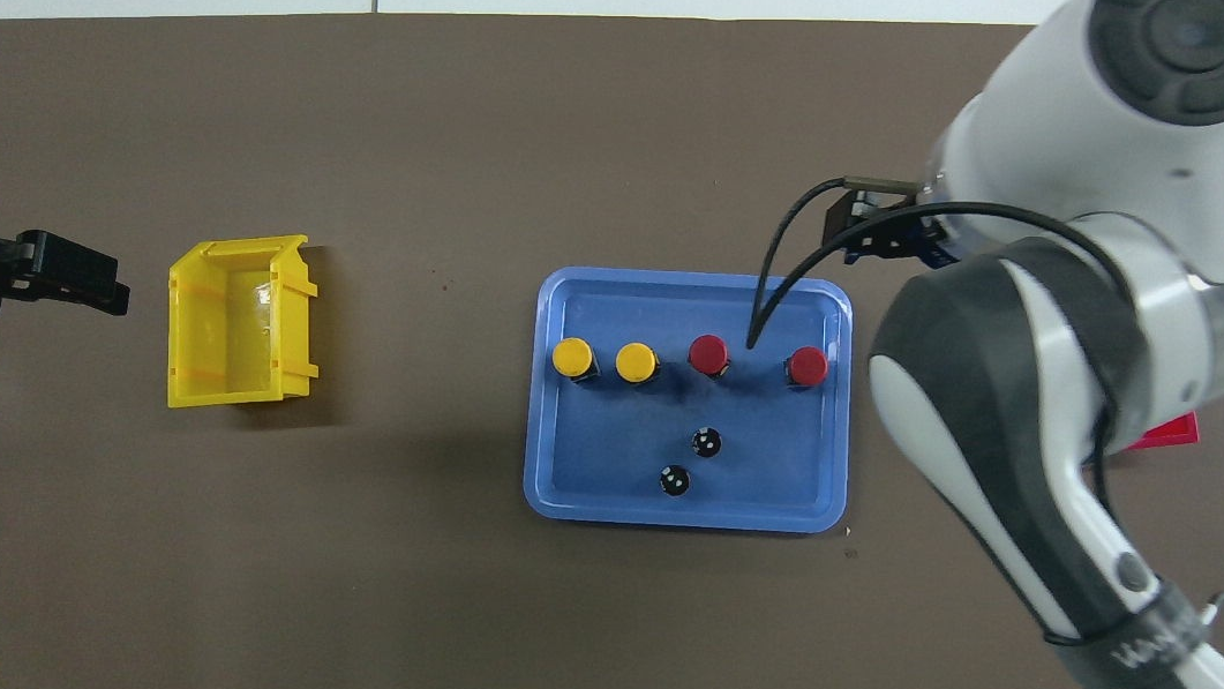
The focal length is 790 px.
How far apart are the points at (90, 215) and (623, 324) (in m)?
0.61
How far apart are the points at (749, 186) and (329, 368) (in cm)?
49.7
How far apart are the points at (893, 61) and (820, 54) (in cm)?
8.2
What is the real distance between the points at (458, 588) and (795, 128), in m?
0.62
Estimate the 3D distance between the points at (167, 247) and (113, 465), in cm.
24.2
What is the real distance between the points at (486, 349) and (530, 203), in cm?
16.9
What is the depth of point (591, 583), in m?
0.84
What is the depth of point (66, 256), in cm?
47.9
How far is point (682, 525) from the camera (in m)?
0.82
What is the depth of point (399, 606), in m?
0.83
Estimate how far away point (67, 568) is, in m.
0.84
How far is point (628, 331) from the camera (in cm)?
85.7
